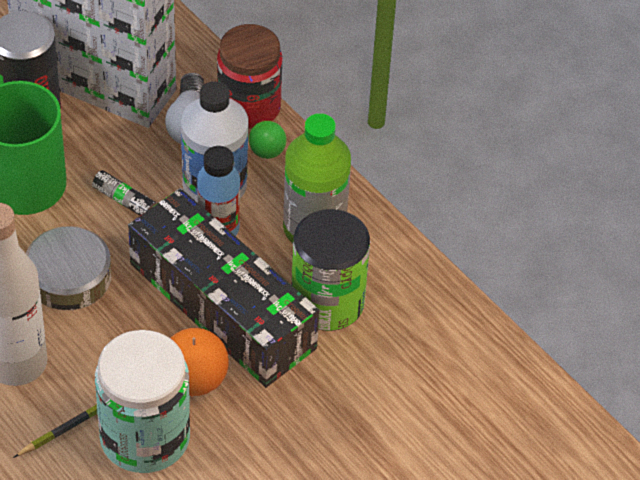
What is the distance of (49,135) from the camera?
2.159m

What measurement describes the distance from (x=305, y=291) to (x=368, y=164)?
130.5cm

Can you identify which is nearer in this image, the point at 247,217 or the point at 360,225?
the point at 360,225

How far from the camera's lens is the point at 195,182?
222.4 cm

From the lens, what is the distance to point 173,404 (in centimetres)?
197.9

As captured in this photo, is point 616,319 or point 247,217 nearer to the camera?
point 247,217

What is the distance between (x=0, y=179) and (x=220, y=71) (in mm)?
256

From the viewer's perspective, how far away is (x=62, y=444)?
6.799ft

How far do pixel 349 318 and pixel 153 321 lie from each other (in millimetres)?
195

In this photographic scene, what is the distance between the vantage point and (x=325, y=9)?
3.605 meters

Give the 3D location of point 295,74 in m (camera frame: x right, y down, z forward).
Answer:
(-0.040, -0.267, 3.517)

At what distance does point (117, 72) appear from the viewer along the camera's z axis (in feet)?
7.421

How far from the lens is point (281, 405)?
210.8 centimetres

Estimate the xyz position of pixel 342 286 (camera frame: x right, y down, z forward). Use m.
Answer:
(0.022, 0.045, 2.100)

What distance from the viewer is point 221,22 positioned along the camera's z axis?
3.580 m

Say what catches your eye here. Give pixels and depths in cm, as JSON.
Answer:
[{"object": "jar", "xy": [252, 70], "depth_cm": 223.8}, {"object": "bottle", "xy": [213, 130], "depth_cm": 216.5}]

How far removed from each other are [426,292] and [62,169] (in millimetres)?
393

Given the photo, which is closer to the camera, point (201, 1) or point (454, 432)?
point (454, 432)
